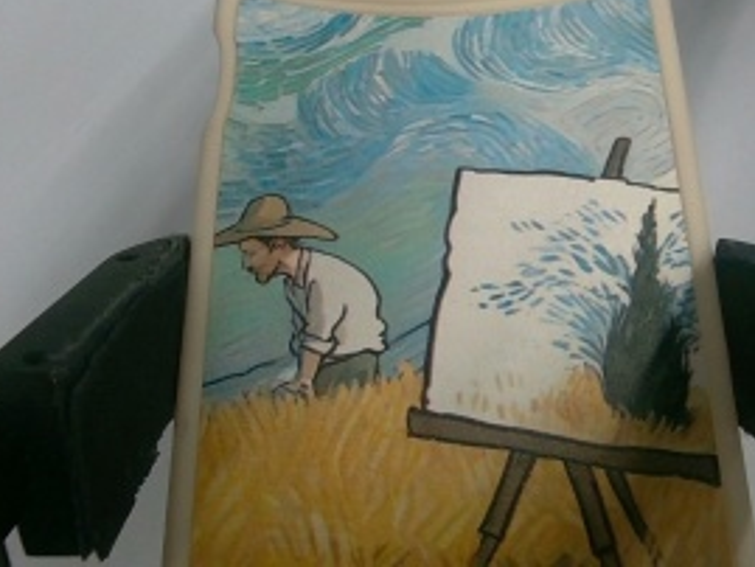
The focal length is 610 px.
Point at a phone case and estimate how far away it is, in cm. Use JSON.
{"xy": [456, 405], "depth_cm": 7.4}
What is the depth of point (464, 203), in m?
0.082
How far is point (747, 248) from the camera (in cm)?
8.1
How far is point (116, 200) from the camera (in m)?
0.185
